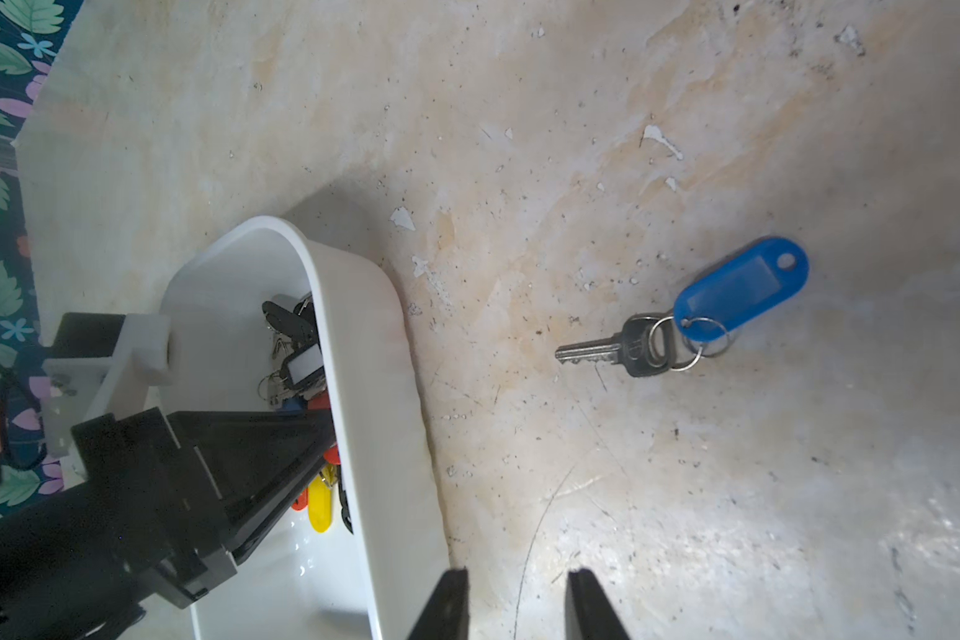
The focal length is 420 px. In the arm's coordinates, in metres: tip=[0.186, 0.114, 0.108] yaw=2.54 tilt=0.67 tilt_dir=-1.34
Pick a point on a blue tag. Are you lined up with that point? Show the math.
Blue tag: at (761, 277)
Going straight down, the gripper lands at: (621, 474)
Error right in the picture ≈ 0.051 m
Error up in the picture ≈ 0.076 m
Picture right, in the arm's axes = (cos(yaw), sin(yaw)) = (cos(2.54), sin(2.54)) = (-0.824, 0.566)
Picture up, in the arm's axes = (-sin(yaw), cos(yaw)) = (-0.566, -0.824)
Move = error right × picture right + error up × picture up = 0.051 × (-0.824, 0.566) + 0.076 × (-0.566, -0.824) = (-0.085, -0.034) m
Target = tip + move = (0.186, 0.114) + (-0.085, -0.034) = (0.101, 0.080) m
Length of the move = √((-0.085)² + (-0.034)²) = 0.092 m
Lined up (within 0.02 m)? 0.092 ≥ 0.02, so no
